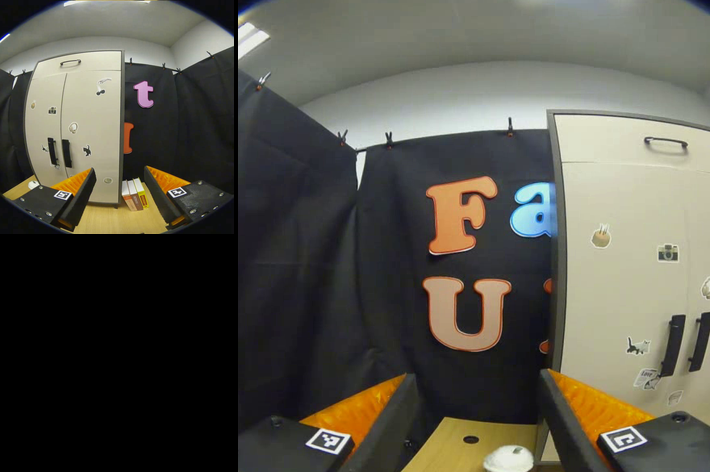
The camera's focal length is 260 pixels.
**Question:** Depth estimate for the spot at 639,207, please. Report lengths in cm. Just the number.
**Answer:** 46.0

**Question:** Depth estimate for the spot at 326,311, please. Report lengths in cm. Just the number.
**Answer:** 77.5

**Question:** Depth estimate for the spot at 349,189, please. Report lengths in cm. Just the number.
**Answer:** 101.5

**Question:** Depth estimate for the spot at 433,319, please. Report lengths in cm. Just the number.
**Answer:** 93.1

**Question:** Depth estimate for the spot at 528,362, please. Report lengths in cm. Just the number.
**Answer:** 84.4

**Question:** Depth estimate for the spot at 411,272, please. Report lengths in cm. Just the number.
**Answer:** 99.3

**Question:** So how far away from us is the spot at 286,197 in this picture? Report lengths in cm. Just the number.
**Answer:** 68.6

